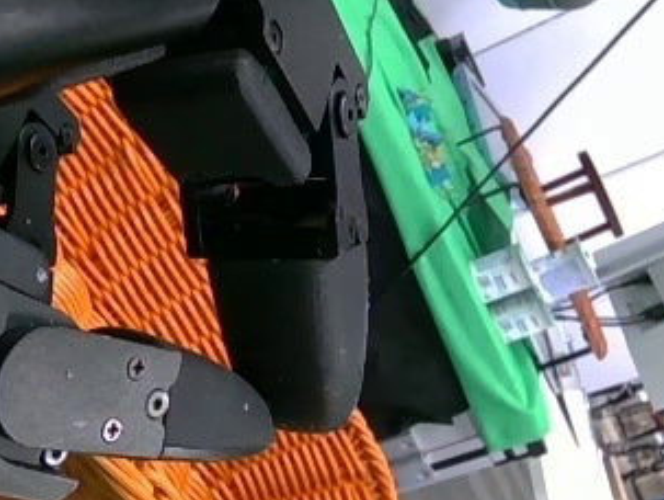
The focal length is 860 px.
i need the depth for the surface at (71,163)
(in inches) 14.9
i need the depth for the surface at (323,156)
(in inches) 5.3
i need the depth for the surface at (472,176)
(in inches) 48.2
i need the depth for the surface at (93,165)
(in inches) 15.0
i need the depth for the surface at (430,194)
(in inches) 36.3
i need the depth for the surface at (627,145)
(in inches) 79.5
